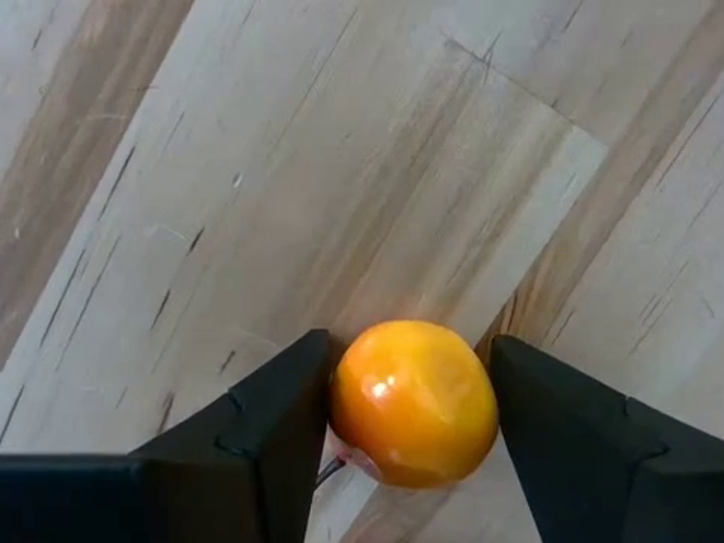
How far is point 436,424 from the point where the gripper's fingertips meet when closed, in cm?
3.4

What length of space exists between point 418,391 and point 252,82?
0.060 meters

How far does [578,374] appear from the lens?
0.081 m

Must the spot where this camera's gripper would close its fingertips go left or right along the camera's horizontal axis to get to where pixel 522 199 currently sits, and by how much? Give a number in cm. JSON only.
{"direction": "right", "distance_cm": 1.9}

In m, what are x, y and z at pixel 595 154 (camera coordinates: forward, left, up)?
(0.087, -0.042, 0.021)

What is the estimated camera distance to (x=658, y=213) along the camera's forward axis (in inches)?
3.49

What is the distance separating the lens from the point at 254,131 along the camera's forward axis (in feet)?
0.290

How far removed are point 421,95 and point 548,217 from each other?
0.032m

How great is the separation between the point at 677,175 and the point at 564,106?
0.024 meters

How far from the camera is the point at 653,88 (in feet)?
0.276

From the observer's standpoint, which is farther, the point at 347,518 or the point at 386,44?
the point at 347,518

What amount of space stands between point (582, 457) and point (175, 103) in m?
0.088

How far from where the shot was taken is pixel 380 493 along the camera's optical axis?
0.103m

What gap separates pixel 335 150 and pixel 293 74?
0.015m

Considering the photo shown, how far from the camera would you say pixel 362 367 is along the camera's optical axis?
0.080m

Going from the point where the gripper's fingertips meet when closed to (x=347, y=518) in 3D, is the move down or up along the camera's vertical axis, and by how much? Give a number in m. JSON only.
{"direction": "down", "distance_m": 0.033}

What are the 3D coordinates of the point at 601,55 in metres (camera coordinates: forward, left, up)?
(0.083, -0.041, 0.037)

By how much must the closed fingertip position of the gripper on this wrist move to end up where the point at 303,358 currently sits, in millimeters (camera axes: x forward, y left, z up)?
(-22, 21, 4)

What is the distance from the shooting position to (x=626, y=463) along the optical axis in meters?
0.058

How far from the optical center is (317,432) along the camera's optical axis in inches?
3.54

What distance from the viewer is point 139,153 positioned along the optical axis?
9.0cm

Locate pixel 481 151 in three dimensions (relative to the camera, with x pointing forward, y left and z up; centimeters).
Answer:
(8.8, -2.1, 2.2)

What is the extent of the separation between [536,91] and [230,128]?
5.5 centimetres
